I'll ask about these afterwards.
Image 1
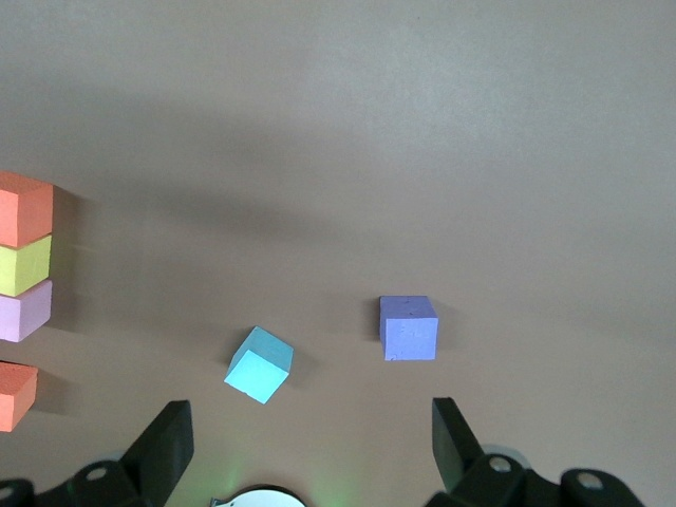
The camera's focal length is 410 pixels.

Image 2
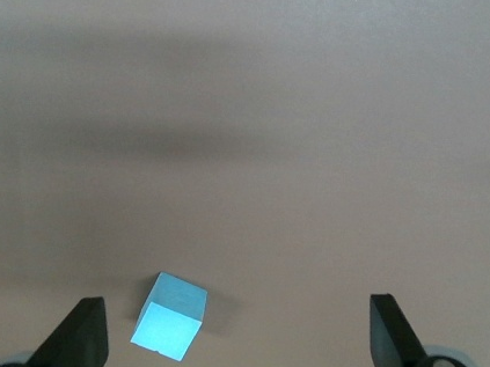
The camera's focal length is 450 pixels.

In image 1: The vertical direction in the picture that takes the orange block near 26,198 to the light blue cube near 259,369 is down.
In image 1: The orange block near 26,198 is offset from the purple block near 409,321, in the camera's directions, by 0.425 m left, 0.141 m up and 0.041 m back.
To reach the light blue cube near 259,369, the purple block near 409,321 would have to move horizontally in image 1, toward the left.
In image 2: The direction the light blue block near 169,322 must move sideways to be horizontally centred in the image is right.
